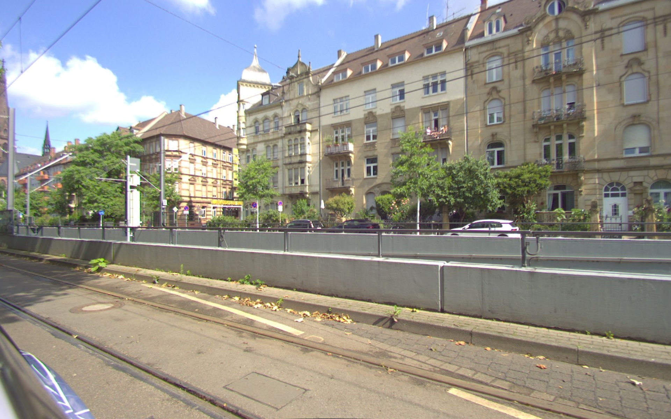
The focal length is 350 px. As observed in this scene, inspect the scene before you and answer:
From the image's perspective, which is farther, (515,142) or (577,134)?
(515,142)

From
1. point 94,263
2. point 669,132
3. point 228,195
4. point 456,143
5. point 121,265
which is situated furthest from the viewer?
point 228,195

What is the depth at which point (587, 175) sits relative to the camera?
83.4 ft

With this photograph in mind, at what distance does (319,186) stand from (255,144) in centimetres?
1195

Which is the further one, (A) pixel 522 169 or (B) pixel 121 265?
(A) pixel 522 169

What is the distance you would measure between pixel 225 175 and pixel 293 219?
1518 inches

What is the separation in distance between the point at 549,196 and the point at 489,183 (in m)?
7.48

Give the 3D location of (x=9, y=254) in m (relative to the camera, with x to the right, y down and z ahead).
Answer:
(-14.62, 2.04, 15.90)

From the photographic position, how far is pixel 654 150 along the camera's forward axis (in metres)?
23.4

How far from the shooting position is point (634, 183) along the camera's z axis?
24011 millimetres

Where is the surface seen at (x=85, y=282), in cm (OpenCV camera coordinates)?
(-621, 183, 884)

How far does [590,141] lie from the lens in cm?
2535

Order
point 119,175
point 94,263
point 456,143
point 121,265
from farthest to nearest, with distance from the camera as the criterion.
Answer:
1. point 119,175
2. point 456,143
3. point 94,263
4. point 121,265

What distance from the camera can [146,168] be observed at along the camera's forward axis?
206ft

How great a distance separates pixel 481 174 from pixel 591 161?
872cm

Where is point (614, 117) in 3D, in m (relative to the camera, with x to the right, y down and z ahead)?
(20.18, -6.27, 24.74)

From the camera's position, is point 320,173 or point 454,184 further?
point 320,173

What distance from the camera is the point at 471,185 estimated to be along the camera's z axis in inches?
939

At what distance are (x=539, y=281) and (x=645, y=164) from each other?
20.3 m

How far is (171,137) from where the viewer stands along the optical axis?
59.7m

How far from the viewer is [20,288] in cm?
816

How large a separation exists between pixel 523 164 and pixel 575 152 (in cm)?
362

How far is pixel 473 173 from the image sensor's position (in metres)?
25.5
